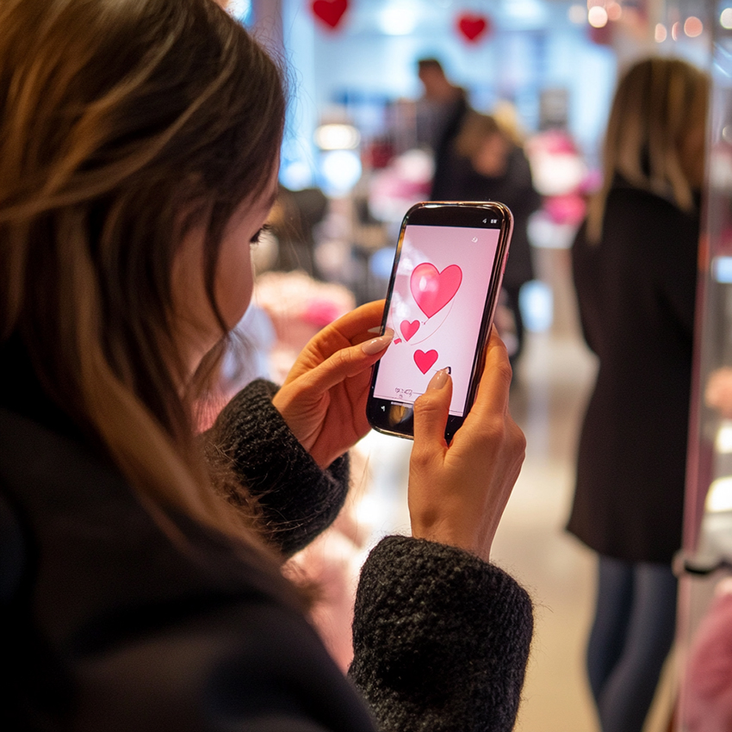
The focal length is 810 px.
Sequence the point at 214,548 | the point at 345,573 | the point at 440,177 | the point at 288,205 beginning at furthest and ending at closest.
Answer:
1. the point at 440,177
2. the point at 345,573
3. the point at 288,205
4. the point at 214,548

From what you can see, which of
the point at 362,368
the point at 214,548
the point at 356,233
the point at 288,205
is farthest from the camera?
the point at 356,233

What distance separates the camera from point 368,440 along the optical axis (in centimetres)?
261

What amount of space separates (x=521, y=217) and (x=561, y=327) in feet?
6.83

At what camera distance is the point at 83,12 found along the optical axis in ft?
1.48

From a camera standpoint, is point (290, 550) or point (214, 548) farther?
point (290, 550)

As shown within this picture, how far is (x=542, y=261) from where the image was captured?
6.08 meters

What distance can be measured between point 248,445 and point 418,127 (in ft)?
21.1

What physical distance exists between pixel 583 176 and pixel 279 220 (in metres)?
5.98

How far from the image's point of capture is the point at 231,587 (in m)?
0.39

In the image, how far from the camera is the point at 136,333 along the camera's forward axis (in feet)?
1.48

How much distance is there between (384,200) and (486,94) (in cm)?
234

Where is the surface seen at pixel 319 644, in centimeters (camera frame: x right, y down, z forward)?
(-2, 14, 42)

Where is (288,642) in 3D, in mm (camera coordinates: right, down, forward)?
(-38, 135, 393)

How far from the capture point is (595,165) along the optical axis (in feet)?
22.9

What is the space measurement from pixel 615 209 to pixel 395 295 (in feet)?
3.22

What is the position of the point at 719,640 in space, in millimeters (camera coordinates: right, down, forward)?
(512, 398, 1168)

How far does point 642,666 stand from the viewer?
1576 millimetres

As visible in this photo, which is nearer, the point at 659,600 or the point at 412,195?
the point at 659,600

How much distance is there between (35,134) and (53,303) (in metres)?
0.09

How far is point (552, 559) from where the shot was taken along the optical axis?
268 cm

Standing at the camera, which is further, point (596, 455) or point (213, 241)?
point (596, 455)

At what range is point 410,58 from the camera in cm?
861
